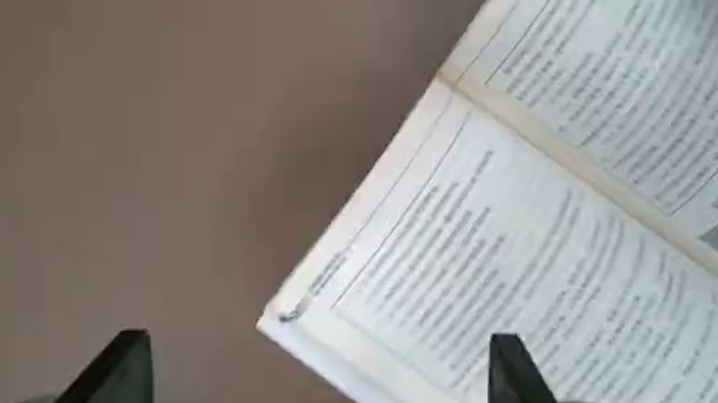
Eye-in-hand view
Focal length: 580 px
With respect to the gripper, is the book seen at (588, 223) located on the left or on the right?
right
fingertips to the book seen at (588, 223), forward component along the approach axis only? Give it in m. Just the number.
0.129
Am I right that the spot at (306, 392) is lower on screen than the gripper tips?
yes
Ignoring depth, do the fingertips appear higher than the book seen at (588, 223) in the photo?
no
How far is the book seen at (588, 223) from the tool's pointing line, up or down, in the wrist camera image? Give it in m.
0.001 up
